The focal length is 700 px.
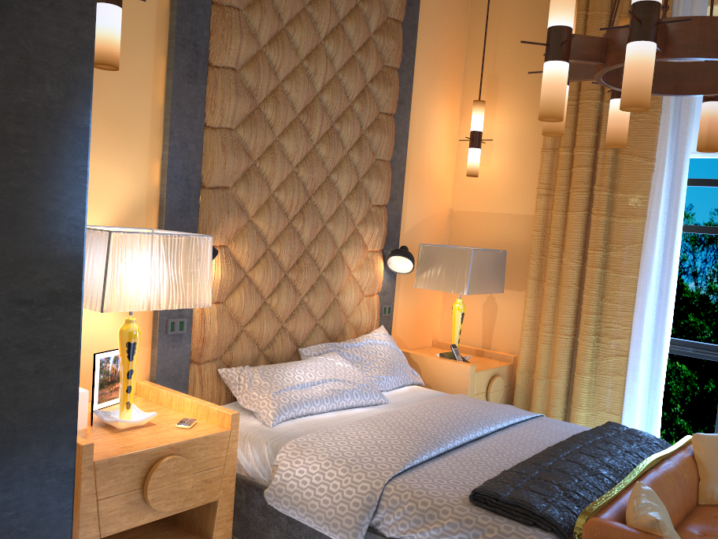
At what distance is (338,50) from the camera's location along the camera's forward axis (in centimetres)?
405

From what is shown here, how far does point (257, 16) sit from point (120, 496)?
237cm

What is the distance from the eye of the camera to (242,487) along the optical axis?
3152mm

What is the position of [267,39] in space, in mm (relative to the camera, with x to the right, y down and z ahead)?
(-473, -1188, 3649)

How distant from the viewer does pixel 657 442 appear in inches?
133

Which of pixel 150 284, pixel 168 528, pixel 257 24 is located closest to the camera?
pixel 150 284

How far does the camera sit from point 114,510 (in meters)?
2.51

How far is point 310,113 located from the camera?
12.9ft

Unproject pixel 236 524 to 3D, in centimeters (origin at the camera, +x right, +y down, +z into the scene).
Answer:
(-56, 117, 318)

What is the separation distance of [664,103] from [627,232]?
2.64ft

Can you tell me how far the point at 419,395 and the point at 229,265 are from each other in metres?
1.42

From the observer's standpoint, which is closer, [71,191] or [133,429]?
[71,191]

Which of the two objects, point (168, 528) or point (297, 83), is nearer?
point (168, 528)

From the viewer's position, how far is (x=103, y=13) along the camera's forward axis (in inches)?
90.9

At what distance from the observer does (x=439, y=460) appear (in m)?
2.98

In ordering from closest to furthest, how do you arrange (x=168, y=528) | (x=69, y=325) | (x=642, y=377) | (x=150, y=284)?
(x=69, y=325) → (x=150, y=284) → (x=168, y=528) → (x=642, y=377)

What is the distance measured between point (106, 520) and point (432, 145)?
3.45 meters

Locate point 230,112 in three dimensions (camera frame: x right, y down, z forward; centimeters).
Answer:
(-64, -78, 349)

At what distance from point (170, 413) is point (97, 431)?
1.25 ft

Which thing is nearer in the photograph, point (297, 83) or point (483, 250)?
point (297, 83)

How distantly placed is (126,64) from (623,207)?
3.00 m

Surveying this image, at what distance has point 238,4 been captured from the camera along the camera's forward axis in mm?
3486

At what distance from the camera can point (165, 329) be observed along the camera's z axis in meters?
3.38
